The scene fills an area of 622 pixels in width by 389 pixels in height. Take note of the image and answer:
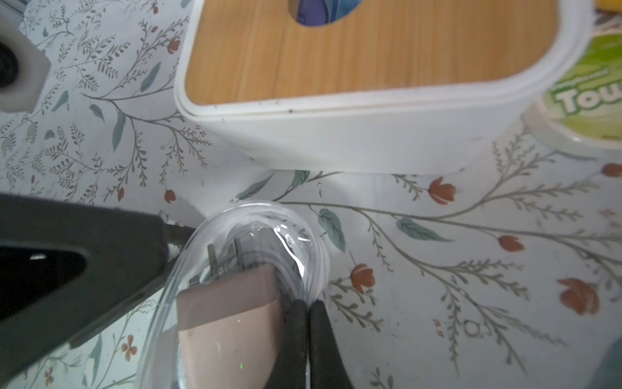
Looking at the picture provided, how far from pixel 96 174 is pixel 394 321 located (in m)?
0.27

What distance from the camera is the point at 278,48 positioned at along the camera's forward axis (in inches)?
2.95

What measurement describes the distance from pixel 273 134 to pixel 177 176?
118 millimetres

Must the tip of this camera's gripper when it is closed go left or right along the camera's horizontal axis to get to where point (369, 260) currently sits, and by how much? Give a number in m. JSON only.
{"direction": "right", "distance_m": 0.030}

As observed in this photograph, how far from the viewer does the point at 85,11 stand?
282 mm

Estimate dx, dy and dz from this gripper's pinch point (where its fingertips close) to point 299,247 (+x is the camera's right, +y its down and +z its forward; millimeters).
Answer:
(-5, -23, 20)

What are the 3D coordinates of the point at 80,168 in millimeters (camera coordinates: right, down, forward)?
(-221, -20, 210)

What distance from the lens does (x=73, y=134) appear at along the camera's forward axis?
22.8 cm

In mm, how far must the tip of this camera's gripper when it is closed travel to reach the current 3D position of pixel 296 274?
21

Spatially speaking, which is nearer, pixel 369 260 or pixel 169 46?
pixel 369 260

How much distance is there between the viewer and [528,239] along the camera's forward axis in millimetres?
88

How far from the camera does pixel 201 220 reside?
0.15m

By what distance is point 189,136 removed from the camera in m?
0.17

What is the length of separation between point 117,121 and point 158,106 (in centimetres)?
5.3

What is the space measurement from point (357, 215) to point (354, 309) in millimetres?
42

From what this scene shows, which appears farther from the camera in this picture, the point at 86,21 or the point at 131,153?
the point at 86,21

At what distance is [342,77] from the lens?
64mm

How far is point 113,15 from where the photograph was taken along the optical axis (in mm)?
253

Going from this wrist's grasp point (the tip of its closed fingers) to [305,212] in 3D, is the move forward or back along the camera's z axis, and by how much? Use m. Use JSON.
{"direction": "forward", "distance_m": 0.028}

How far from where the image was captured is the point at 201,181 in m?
0.15

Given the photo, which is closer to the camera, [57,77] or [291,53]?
[291,53]

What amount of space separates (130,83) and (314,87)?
0.24 m

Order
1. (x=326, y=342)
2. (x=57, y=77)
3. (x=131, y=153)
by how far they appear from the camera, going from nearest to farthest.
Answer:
(x=326, y=342), (x=131, y=153), (x=57, y=77)

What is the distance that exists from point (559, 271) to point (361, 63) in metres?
0.10

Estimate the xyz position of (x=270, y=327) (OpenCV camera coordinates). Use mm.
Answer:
(-16, 55, 93)

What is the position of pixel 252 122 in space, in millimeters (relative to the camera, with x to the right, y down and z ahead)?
(-19, -22, 76)

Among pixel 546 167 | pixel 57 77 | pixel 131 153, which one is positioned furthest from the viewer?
pixel 57 77
